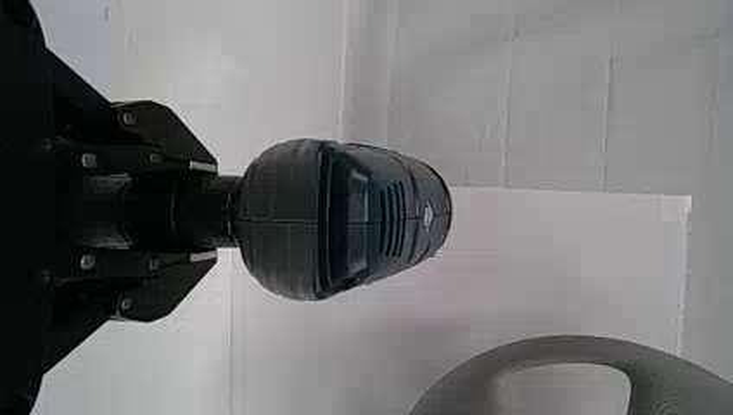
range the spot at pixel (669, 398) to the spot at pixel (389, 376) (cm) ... 20.3
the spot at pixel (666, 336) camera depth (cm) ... 31.8
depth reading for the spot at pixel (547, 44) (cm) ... 88.3
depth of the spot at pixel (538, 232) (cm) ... 32.6
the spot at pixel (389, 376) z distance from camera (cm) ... 34.0
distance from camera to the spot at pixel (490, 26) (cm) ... 89.2
